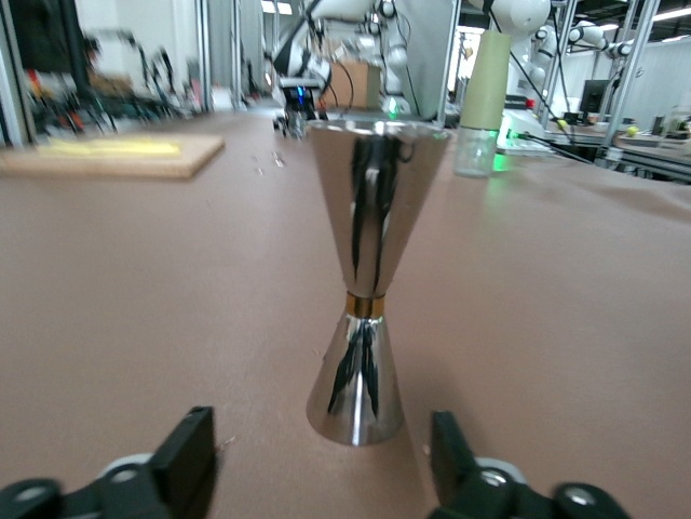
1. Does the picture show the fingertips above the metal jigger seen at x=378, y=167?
no
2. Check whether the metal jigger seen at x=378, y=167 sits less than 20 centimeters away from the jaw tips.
yes
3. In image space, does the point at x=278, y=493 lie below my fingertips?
yes
